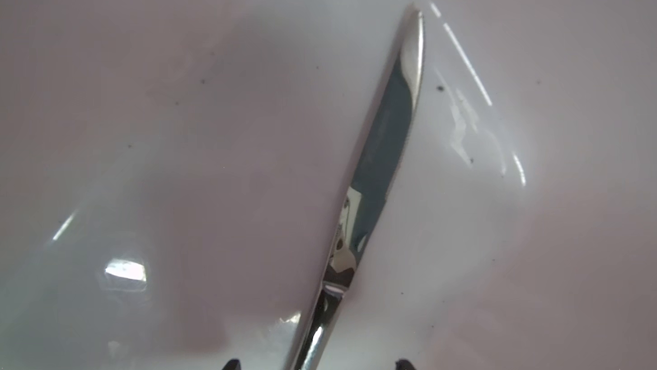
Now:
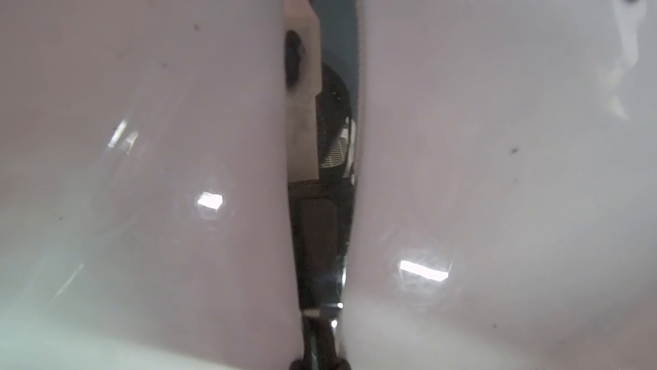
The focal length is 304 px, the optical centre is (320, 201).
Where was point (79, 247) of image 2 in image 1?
[69, 250]
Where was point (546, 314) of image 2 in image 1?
[429, 277]
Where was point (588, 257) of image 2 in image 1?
[445, 232]
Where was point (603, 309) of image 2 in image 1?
[459, 269]
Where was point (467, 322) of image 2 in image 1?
[382, 290]
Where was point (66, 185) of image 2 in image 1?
[70, 193]
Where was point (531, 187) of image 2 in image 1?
[407, 187]
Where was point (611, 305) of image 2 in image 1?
[463, 266]
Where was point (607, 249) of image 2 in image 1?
[453, 226]
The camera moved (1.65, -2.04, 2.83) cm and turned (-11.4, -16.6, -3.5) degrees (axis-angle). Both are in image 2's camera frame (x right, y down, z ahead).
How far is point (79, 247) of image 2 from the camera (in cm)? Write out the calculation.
Same point in image 1: (69, 250)
Lens distortion: small
With the camera's turn undone = (69, 250) rotated by (11.4, 16.6, 3.5) degrees = (192, 175)
Parallax in x = 192 − 79 = 113 px
Pixels from centre = 192 − 320 = -128 px
Depth = (focal length × move right − pixels from centre × move ahead) / parallax = (304 × 1.65 − (-128) × 2.83) / 113 = (501.6 − (-362.24)) / 113 = 863.84 / 113 = 7.6 cm
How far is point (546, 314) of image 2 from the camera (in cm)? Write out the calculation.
Same point in image 1: (429, 277)
Lens distortion: small, but non-square pixels can throw off triangulation
Depth ≈ 8.6 cm
